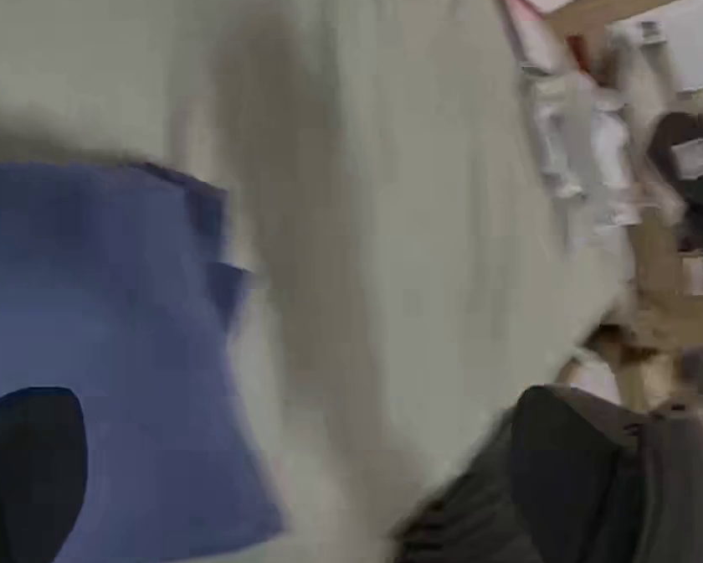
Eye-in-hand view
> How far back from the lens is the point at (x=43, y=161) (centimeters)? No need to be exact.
Looks like 18 centimeters.
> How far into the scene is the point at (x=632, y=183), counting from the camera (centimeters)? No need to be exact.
Around 97 centimeters.
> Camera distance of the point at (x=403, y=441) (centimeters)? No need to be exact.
I'd say 35 centimeters.
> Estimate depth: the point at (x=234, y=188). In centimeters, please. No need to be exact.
Close to 25 centimeters.
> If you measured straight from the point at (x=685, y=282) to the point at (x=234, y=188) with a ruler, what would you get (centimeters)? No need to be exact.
165 centimeters
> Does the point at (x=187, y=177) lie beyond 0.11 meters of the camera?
yes
